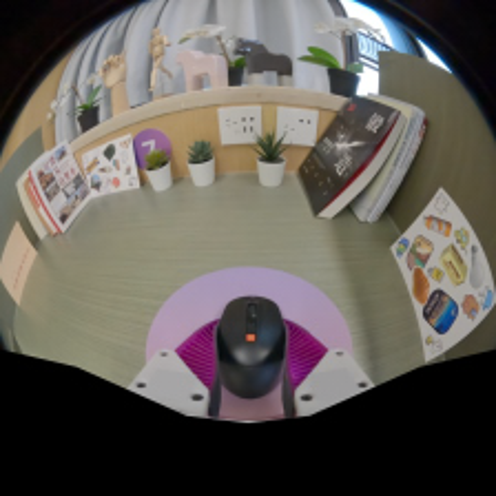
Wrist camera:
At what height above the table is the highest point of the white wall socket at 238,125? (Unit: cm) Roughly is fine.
approximately 16 centimeters
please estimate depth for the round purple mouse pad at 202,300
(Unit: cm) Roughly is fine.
approximately 22 centimeters
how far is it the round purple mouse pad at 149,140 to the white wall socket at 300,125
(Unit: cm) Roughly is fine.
approximately 35 centimeters
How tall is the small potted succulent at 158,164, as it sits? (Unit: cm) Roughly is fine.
approximately 9 centimeters
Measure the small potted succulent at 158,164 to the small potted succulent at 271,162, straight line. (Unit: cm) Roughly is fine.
approximately 25 centimeters
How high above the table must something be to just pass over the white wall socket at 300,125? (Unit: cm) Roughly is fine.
approximately 15 centimeters
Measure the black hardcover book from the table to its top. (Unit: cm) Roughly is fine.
approximately 21 centimeters
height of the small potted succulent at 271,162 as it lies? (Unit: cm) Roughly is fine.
approximately 9 centimeters
